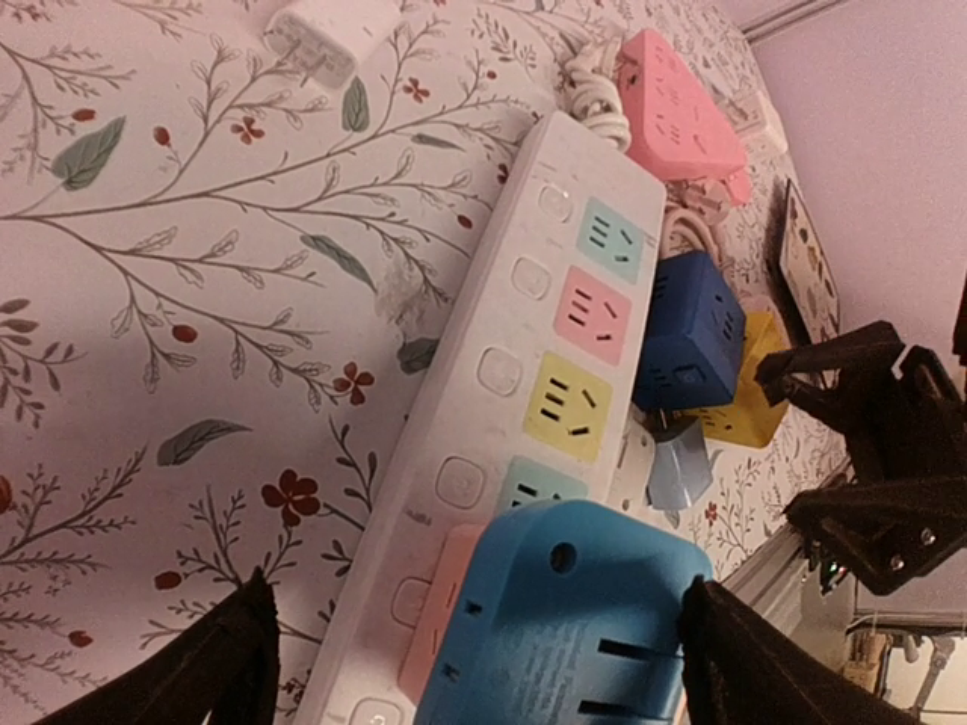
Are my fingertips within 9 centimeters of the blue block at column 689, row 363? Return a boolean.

false

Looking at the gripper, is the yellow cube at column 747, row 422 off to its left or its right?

right

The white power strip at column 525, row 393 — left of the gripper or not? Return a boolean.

false

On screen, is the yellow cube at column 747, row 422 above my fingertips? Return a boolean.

true

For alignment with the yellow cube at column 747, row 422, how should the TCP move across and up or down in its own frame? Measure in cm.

right: 15.2 centimeters / down: 6.1 centimeters

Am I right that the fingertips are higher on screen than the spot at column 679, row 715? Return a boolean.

true

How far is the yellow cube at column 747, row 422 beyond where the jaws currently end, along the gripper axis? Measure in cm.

16.1 centimeters

